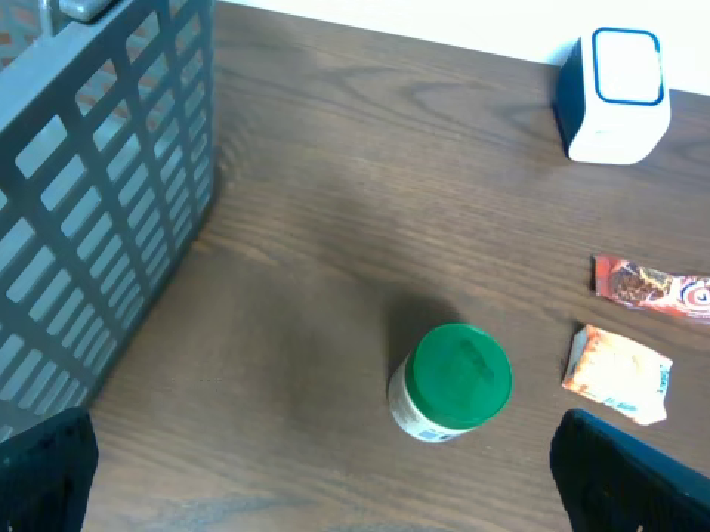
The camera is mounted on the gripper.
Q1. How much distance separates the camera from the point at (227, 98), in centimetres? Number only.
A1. 51.4

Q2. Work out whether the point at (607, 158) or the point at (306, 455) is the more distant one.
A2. point at (607, 158)

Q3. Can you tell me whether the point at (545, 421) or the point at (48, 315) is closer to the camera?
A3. point at (48, 315)

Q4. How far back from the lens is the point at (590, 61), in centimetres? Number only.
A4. 49.7

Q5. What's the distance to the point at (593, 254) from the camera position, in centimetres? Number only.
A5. 47.8

